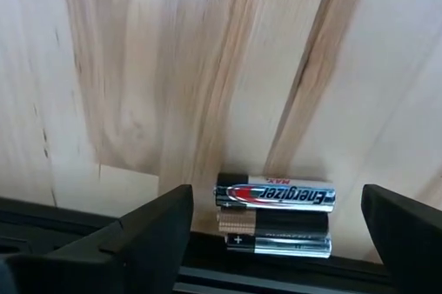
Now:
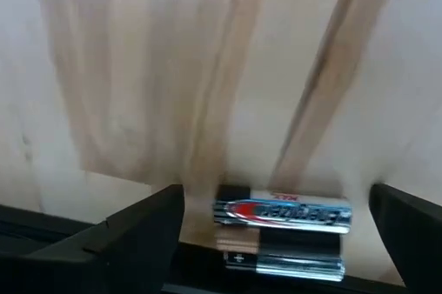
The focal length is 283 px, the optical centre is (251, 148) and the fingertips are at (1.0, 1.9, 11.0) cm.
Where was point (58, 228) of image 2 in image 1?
[69, 219]
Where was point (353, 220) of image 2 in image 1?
[337, 200]
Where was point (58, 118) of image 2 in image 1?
[76, 116]
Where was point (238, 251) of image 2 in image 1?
[238, 233]
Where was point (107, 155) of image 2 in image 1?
[118, 148]
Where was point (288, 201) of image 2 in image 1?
[281, 184]
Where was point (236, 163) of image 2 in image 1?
[234, 152]
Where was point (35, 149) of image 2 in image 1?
[52, 145]
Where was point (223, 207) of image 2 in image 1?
[224, 191]
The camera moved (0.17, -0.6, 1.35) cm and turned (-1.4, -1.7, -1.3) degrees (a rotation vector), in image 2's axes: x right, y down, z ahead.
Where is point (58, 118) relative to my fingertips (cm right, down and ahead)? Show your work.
In image 1: (76, 116)
Lens distortion: small
Corrected for the turn = (76, 116) rotated by (1.4, 1.7, 1.3) degrees = (88, 106)
Shift in x = 88 − 58 = 30 px
Pixels from centre = 88 − 251 = -163 px
Depth = (focal length × move right − pixels from centre × move ahead) ÷ shift = (283 × 0.17 − (-163) × 1.35) ÷ 30 = (48.11 − (-220.05)) ÷ 30 = 268.16 ÷ 30 = 8.9 cm
Right of the camera = (x − centre x) × depth ÷ focal length = (58 − 251) × 8.9 ÷ 283 = -6.1 cm
Down from the camera = (y − centre y) × depth ÷ focal length = (118 − 148) × 8.9 ÷ 283 = -0.9 cm
Offset = (right, down, depth) − fingertips = (-6.1, -0.9, 8.9) − (1.0, 1.9, 11.0) = (-7.1, -2.8, -2.1) cm
Between the fingers? no
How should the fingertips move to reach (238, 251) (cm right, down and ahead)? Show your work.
In image 1: (238, 233)
Lens distortion: small
Corrected for the turn = (238, 233) rotated by (1.4, 1.7, 1.3) degrees = (245, 225)
Shift in y = 225 − 251 = -26 px
Pixels from centre = 225 − 148 = 77 px
Depth = (focal length × move down − pixels from centre × move ahead) ÷ shift = (283 × (-0.6) − 77 × 1.35) ÷ (-26) = (-169.8 − 103.95) ÷ (-26) = -273.75 ÷ (-26) = 10.5 cm
Right of the camera = (x − centre x) × depth ÷ focal length = (238 − 251) × 10.5 ÷ 283 = -0.5 cm
Down from the camera = (y − centre y) × depth ÷ focal length = (251 − 148) × 10.5 ÷ 283 = 3.8 cm
Offset = (right, down, depth) − fingertips = (-0.5, 3.8, 10.5) − (1.0, 1.9, 11.0) = (-1.5, 1.9, -0.5) cm
Between the fingers? maybe
